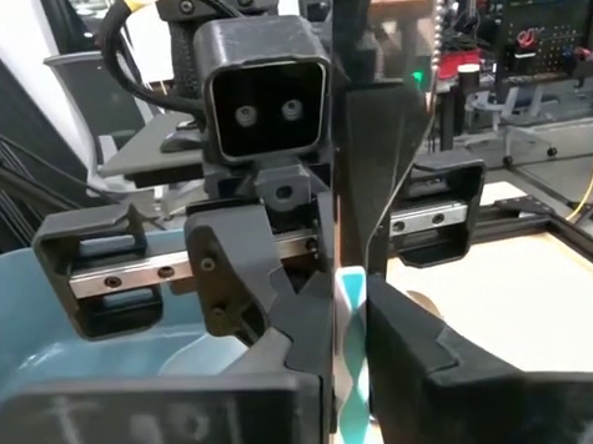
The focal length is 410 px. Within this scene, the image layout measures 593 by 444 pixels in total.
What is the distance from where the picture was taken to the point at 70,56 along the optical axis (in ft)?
5.807

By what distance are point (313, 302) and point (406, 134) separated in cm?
4.2

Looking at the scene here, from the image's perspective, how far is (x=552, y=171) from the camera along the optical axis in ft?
8.920

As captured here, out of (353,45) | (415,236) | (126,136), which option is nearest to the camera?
(353,45)

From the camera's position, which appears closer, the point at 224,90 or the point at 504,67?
the point at 224,90

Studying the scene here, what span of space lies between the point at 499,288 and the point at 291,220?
378 millimetres

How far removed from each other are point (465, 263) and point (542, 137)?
3.156 m

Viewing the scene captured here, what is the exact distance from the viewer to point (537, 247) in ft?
1.691

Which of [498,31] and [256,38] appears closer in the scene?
[256,38]

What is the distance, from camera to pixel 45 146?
108.20 inches

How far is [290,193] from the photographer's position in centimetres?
17.2

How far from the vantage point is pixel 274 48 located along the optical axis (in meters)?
0.151

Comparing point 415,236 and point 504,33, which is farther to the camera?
point 504,33

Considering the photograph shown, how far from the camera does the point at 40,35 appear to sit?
2830 mm

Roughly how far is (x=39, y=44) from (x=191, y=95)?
10.956 ft

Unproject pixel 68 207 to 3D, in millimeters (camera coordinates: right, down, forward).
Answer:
(-269, -17, 485)

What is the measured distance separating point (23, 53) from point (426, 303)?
3.285 metres

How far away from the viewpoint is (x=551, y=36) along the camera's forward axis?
180.9cm

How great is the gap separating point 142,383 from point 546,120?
369.0 centimetres

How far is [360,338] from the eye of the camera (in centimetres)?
9.1

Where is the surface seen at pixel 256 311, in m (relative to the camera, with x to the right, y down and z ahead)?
(-0.014, 0.032, 0.148)

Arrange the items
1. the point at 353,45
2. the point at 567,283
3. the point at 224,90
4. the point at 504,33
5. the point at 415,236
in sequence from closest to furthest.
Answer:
the point at 353,45, the point at 224,90, the point at 415,236, the point at 567,283, the point at 504,33

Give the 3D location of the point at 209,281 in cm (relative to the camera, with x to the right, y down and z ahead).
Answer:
(-3.4, 2.3, 15.8)
